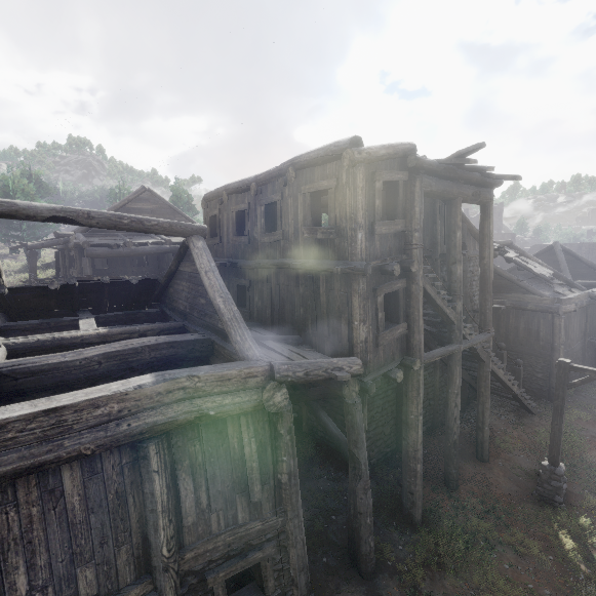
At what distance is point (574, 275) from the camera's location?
91.4 feet

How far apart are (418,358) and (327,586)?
6086 mm

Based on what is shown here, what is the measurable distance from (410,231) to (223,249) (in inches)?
300

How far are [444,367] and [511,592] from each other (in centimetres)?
813

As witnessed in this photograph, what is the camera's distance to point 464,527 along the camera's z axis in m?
9.99

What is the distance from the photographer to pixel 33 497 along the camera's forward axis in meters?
4.16

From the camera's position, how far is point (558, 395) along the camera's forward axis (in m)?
10.6

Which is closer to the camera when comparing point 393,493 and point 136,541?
point 136,541

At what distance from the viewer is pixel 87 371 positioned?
20.6ft

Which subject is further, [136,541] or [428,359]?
[428,359]

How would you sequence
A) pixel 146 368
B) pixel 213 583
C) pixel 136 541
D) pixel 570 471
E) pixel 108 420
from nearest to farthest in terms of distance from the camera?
pixel 108 420, pixel 136 541, pixel 213 583, pixel 146 368, pixel 570 471

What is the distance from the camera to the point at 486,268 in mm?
11985

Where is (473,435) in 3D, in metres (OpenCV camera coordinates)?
(7.64, 5.99, 14.61)

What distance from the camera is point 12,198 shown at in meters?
30.6

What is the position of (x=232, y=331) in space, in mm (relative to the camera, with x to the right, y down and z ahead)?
(-1366, 690, 6750)

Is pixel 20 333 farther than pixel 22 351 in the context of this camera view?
Yes

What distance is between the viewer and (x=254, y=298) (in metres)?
11.6

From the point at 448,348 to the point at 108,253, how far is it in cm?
1779

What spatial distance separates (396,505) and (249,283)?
8760 mm

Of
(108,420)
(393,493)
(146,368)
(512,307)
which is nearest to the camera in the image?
(108,420)

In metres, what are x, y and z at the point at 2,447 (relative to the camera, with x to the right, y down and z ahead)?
(-3.62, 1.83, 3.93)

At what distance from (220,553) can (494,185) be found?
12851 millimetres

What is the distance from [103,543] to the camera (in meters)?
4.67
